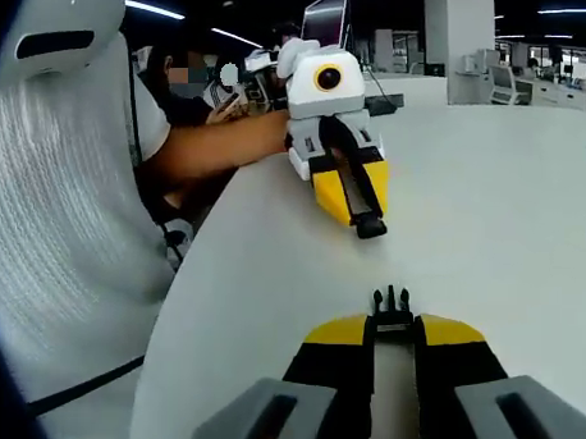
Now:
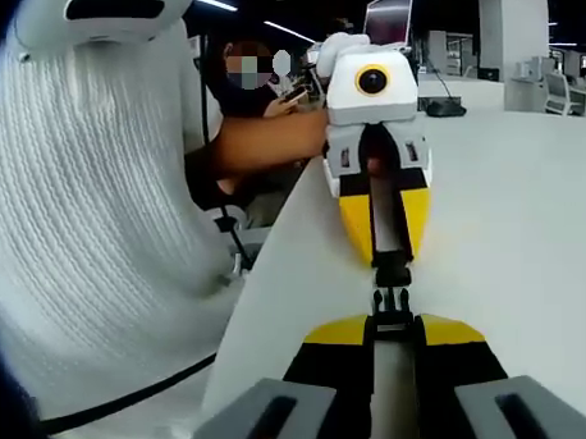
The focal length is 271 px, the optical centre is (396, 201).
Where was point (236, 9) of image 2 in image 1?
[183, 17]
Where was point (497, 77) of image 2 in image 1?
[442, 72]
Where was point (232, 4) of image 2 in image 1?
[179, 12]
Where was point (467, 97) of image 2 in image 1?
[409, 94]
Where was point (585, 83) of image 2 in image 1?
[532, 73]
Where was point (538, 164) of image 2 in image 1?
[457, 154]
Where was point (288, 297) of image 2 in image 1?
[203, 296]
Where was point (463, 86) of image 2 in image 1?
[405, 83]
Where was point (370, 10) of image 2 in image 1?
[307, 13]
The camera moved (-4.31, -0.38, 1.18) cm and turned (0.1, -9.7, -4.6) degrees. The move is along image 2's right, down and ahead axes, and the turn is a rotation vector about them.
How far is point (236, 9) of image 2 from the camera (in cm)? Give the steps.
Same point in image 1: (183, 17)
Lens distortion: too large to triangulate
Depth by eye ~ 323.4 cm
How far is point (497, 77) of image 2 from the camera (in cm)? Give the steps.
Same point in image 1: (442, 72)
Lens distortion: too large to triangulate
Depth by eye ~ 424.2 cm
